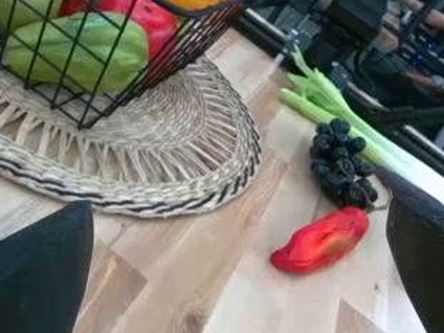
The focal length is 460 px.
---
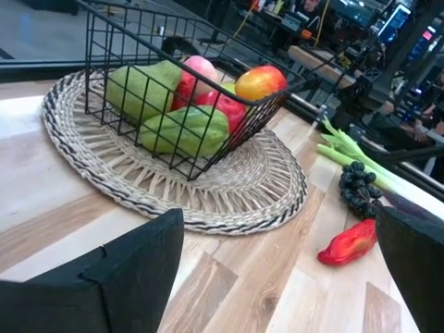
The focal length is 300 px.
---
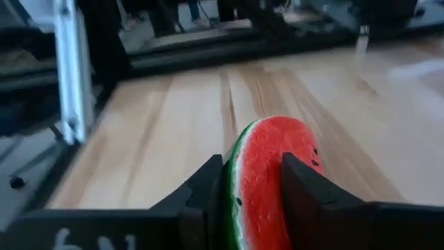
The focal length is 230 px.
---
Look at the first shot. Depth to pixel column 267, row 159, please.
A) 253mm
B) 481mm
B
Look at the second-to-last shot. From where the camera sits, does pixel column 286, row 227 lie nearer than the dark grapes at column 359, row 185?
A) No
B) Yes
B
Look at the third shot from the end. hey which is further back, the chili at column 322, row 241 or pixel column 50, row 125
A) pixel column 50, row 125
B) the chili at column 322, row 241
B
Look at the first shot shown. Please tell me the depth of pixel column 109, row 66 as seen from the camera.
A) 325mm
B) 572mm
A
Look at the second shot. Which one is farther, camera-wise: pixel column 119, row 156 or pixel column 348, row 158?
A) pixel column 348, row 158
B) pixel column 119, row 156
A
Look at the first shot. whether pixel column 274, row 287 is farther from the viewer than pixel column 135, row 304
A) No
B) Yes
B
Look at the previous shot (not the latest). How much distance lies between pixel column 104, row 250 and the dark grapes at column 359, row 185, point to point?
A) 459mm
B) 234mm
A
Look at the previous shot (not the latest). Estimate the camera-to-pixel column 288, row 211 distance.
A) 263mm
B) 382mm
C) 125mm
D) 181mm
B
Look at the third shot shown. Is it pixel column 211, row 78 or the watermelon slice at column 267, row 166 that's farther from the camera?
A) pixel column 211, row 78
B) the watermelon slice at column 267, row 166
A
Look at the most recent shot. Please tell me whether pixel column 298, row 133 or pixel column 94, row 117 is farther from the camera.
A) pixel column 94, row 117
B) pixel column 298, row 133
A
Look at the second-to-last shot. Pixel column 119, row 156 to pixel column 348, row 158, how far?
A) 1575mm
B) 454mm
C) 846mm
B
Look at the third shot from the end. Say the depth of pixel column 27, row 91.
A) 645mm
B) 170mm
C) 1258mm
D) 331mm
D
